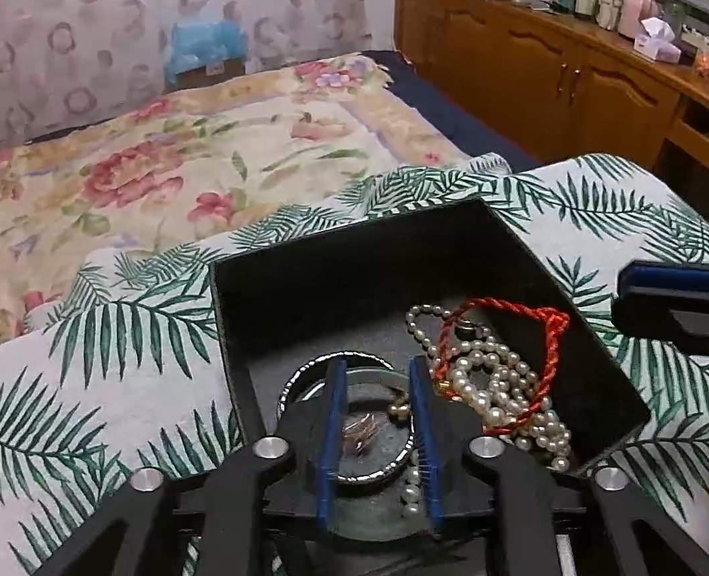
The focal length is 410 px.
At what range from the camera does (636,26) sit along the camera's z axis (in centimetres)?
92.6

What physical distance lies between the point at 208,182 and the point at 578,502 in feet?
2.769

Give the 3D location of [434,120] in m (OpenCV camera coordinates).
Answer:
(0.200, -0.424, 0.966)

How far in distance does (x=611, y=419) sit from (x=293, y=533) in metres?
0.126

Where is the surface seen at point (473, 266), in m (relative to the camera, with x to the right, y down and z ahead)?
(0.060, -0.011, 0.202)

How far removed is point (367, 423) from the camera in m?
0.171

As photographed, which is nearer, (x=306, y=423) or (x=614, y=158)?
(x=306, y=423)

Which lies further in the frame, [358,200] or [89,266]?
[358,200]

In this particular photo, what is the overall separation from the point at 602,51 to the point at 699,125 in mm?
379

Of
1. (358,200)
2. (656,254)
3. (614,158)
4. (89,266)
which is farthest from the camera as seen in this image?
(358,200)

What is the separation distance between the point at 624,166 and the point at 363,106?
0.828 meters

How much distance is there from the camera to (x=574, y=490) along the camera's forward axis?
0.069 m

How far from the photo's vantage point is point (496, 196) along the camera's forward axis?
0.278 metres

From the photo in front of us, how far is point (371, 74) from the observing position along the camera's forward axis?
3.778ft

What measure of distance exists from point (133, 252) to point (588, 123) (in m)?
1.320

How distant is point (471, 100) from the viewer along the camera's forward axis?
1.586 metres

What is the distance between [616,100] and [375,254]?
4.048 ft

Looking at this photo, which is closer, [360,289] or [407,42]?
[360,289]

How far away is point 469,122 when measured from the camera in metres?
0.968

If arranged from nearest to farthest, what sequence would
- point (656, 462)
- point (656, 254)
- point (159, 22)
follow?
point (656, 462), point (656, 254), point (159, 22)

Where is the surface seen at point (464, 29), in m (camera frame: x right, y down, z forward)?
(0.450, -1.083, 1.427)

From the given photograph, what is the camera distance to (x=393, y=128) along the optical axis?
3.060 ft

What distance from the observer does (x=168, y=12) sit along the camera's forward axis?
1.364m
